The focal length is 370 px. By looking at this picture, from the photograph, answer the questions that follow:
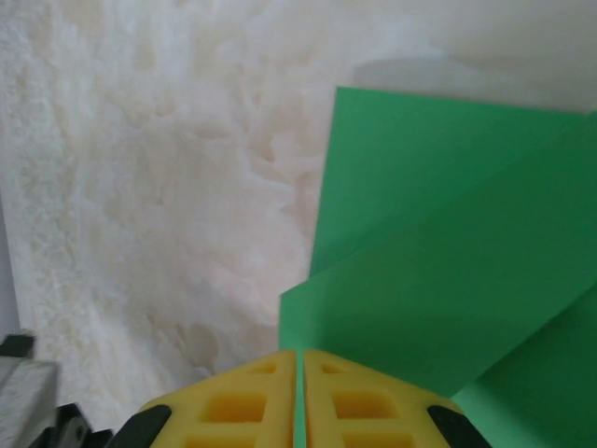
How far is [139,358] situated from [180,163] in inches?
5.62

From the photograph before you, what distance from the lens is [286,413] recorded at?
0.062 m

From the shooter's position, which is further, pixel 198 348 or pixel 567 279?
pixel 198 348

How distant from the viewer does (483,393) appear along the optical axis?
0.273 ft

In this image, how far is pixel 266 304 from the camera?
141 millimetres

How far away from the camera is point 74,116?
254mm

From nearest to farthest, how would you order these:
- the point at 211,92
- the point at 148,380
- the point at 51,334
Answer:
the point at 211,92 < the point at 148,380 < the point at 51,334

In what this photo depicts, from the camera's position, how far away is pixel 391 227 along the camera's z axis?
9.7cm

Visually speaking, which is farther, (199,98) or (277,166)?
(199,98)

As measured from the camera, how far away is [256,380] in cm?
7.3

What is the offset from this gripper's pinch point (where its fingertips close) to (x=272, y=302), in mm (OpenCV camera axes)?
(-10, -7, 45)

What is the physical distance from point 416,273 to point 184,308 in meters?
0.137

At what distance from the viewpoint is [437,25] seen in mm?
85

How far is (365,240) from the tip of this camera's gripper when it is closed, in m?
0.038

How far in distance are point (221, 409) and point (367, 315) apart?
3.9 cm

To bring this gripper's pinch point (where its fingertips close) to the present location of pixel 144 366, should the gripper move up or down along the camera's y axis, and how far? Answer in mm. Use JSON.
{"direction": "down", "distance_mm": 53}

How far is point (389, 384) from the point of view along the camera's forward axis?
7.1 centimetres

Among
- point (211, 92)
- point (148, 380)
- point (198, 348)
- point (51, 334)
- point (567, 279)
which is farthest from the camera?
point (51, 334)

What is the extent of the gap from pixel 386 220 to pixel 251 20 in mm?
84

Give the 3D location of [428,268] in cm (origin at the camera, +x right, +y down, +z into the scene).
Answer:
(2.9, 0.9, 8.1)

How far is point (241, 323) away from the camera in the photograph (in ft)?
0.505

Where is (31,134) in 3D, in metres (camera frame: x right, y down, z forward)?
(-0.251, -0.087, 0.340)

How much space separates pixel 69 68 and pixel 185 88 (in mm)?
149

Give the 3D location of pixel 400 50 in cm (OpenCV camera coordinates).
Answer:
(2.5, -4.4, 9.1)

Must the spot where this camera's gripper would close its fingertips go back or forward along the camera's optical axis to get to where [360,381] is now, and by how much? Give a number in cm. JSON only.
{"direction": "back", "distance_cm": 2.1}

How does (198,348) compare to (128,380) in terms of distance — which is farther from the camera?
(128,380)

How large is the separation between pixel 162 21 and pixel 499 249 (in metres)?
0.164
